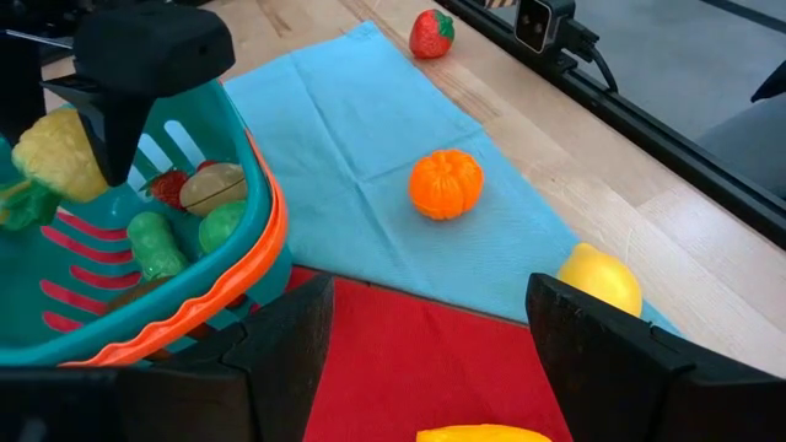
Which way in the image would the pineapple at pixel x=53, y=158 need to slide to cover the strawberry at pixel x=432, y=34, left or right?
Right
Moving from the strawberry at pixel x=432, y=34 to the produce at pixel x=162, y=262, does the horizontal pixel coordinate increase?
No
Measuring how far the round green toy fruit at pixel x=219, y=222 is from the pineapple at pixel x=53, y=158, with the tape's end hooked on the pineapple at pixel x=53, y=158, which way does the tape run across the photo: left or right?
Right
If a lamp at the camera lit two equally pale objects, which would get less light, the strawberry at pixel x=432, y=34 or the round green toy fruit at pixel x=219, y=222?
The strawberry
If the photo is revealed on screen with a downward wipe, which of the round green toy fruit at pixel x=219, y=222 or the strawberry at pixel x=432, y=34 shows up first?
The strawberry
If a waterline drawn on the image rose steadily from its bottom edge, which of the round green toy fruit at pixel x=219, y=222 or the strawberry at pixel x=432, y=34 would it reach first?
The round green toy fruit
